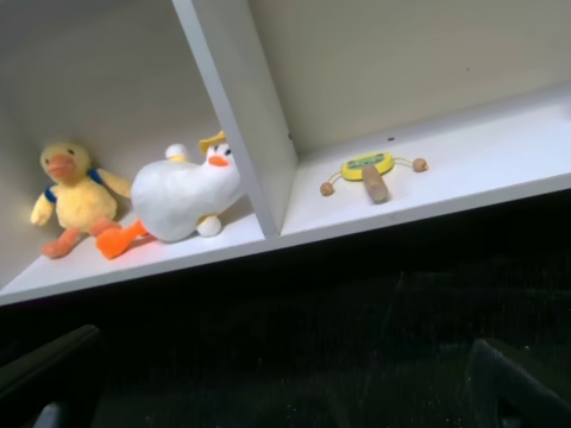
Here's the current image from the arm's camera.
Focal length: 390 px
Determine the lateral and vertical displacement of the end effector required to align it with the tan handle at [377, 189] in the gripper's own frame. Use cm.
right 6.9 cm, then down 6.3 cm

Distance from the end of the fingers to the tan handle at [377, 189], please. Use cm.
25.0 cm

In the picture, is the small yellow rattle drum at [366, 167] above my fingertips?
yes

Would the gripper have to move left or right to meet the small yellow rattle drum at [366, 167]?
right

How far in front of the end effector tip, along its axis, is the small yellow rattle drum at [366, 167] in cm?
27.7 cm

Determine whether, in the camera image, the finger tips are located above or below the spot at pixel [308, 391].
above

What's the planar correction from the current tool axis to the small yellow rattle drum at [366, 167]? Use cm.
right 6.6 cm, then down 5.9 cm

